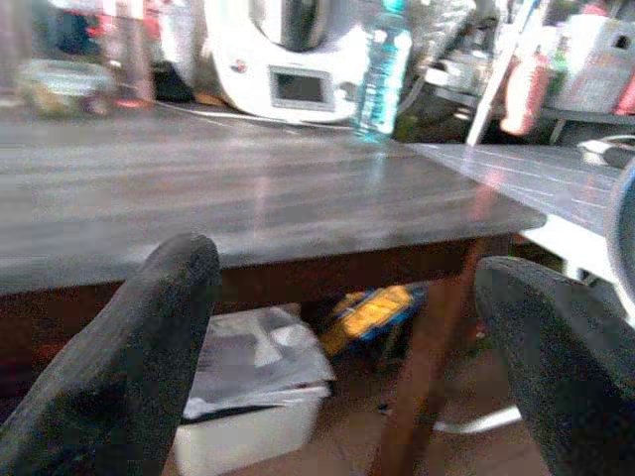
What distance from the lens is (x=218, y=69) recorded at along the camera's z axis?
0.676 m

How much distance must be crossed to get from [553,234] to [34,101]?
2.360ft

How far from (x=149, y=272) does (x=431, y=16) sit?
1.012m

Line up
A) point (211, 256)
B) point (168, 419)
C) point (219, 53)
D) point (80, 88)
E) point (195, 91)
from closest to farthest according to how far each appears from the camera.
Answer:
point (168, 419) < point (211, 256) < point (80, 88) < point (219, 53) < point (195, 91)

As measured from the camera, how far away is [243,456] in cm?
85.4

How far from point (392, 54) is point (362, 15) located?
0.221m

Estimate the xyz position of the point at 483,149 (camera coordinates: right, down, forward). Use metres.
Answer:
(0.329, -0.177, 0.803)

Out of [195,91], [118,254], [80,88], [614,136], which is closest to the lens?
[118,254]

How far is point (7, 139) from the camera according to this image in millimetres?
476

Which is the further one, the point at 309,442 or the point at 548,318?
the point at 309,442

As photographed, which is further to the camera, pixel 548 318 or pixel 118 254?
pixel 118 254

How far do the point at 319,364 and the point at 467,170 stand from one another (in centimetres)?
48.3

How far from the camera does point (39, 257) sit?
0.275m

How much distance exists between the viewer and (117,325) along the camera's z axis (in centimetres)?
6.5

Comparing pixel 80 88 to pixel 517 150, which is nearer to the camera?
pixel 80 88

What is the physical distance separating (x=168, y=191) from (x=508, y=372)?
0.369m

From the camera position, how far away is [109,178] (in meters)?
0.406

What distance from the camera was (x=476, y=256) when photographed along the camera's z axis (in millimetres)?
496

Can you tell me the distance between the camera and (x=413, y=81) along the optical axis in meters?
0.952

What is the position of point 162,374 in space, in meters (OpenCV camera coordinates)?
(-0.027, 0.024, 0.070)

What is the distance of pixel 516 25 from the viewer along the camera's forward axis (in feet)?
2.488

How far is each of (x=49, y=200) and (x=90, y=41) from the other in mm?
500

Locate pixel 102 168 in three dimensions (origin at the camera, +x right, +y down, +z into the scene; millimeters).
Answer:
(-232, -74, 428)
